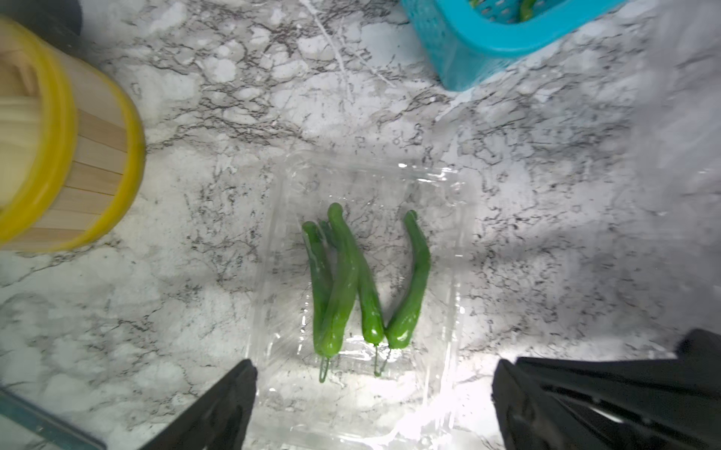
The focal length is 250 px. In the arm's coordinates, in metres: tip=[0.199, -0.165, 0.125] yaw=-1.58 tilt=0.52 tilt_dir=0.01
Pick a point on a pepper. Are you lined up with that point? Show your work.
Pepper: at (344, 291)
Going straight down, the gripper lands at: (368, 306)
Error right in the picture: about -0.017 m
Error up in the picture: about 0.012 m
Picture right, in the arm's axes = (cos(yaw), sin(yaw)) = (cos(-1.58), sin(-1.58)) = (-0.009, -1.000)
Picture up, in the arm's axes = (-sin(yaw), cos(yaw)) = (1.000, -0.009)
Move = error right * picture right + error up * picture up = -0.017 * (-0.009, -1.000) + 0.012 * (1.000, -0.009) = (0.012, 0.017) m
Target = tip + move = (0.199, -0.165) + (0.012, 0.017) = (0.211, -0.148) m
Length of the move = sqrt(0.012^2 + 0.017^2) = 0.021 m
Lined up (within 0.02 m)? 0.021 >= 0.02, so no
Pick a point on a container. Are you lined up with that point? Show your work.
Container: at (356, 411)
Going straight down, the gripper lands at: (368, 306)
Error right in the picture: about -0.010 m
Error up in the picture: about -0.085 m
Picture right, in the arm's axes = (cos(yaw), sin(yaw)) = (cos(-1.58), sin(-1.58)) = (-0.009, -1.000)
Picture up, in the arm's axes = (-sin(yaw), cos(yaw)) = (1.000, -0.009)
Move = error right * picture right + error up * picture up = -0.010 * (-0.009, -1.000) + (-0.085) * (1.000, -0.009) = (-0.085, 0.011) m
Target = tip + move = (0.199, -0.165) + (-0.085, 0.011) = (0.114, -0.154) m
Length of the move = sqrt((-0.085)^2 + 0.011^2) = 0.086 m
Lined up (within 0.02 m)? 0.086 >= 0.02, so no
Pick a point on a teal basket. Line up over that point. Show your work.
Teal basket: at (477, 39)
Going straight down, the gripper lands at: (368, 306)
Error right in the picture: about 0.052 m
Error up in the picture: about 0.133 m
Picture right, in the arm's axes = (cos(yaw), sin(yaw)) = (cos(-1.58), sin(-1.58)) = (-0.009, -1.000)
Picture up, in the arm's axes = (-sin(yaw), cos(yaw)) = (1.000, -0.009)
Move = error right * picture right + error up * picture up = 0.052 * (-0.009, -1.000) + 0.133 * (1.000, -0.009) = (0.133, -0.053) m
Target = tip + move = (0.199, -0.165) + (0.133, -0.053) = (0.332, -0.218) m
Length of the move = sqrt(0.133^2 + (-0.053)^2) = 0.143 m
Lined up before moving (within 0.02 m)? 0.143 >= 0.02, so no
